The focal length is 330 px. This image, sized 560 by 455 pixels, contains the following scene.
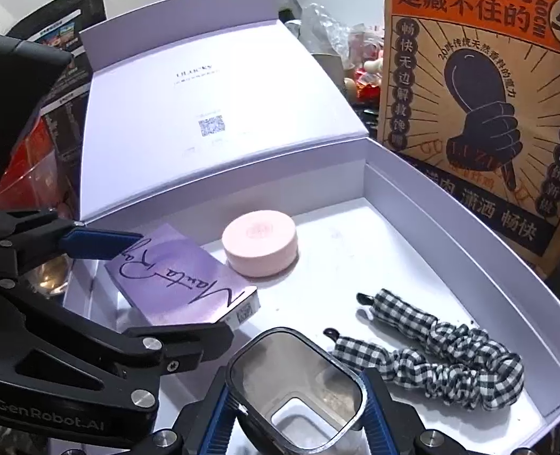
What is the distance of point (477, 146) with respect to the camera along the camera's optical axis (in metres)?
0.176

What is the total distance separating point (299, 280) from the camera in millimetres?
208

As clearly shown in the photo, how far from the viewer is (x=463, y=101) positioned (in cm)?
17.1

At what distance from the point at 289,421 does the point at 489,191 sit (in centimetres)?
18.2

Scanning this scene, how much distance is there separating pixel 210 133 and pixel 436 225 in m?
0.171

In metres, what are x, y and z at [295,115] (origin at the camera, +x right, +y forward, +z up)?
(0.011, 0.248, 0.088)

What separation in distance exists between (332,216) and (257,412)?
185 mm

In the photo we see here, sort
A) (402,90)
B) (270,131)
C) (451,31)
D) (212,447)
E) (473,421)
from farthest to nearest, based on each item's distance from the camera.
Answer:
1. (270,131)
2. (402,90)
3. (451,31)
4. (473,421)
5. (212,447)

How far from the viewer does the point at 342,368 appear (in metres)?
0.099

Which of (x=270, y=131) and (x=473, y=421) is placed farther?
(x=270, y=131)

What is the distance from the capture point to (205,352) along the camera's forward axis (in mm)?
131

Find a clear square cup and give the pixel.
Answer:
[300, 393]

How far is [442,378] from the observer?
11.7 cm

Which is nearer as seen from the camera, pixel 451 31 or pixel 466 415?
pixel 466 415

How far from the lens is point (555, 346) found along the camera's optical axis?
0.335 ft

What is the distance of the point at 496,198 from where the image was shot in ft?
0.583

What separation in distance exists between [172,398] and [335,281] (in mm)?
120

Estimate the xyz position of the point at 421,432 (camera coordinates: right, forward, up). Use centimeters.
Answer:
(3.7, 6.7, -5.2)
